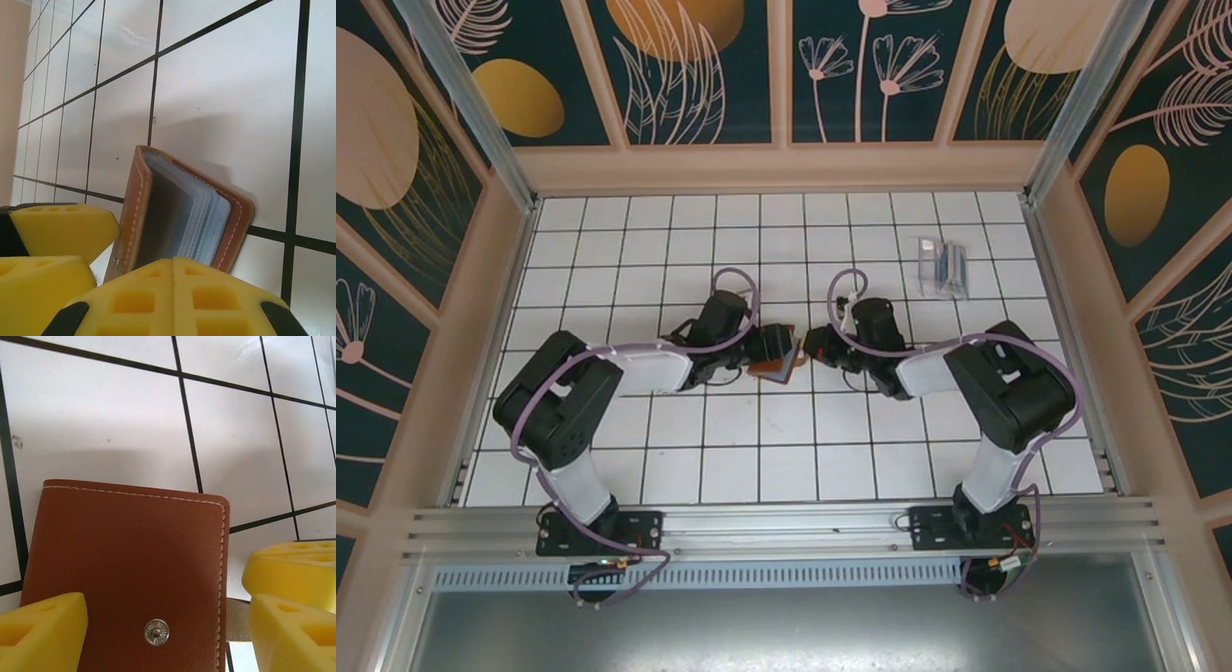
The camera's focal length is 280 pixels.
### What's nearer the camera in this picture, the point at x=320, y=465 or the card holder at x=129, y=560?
The card holder at x=129, y=560.

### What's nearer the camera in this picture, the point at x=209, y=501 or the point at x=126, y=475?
The point at x=209, y=501.

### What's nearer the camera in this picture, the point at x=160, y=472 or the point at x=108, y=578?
The point at x=108, y=578.

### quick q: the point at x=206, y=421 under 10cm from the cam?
No.

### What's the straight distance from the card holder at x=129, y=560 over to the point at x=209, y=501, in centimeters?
3.7cm.

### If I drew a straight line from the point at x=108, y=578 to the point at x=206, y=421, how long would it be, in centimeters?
12.2cm.

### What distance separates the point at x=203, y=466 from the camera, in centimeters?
17.0cm.

